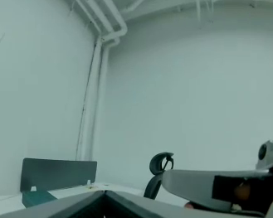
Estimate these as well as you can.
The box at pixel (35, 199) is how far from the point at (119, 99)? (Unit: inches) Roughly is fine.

approx. 53 inches

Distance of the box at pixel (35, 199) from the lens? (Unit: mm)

approx. 385 millimetres

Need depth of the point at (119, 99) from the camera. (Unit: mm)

approx. 1567 millimetres

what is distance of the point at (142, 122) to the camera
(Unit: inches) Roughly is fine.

approx. 55 inches

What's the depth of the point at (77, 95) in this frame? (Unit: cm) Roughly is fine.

approx. 124 centimetres

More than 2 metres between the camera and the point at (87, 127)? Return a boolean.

false

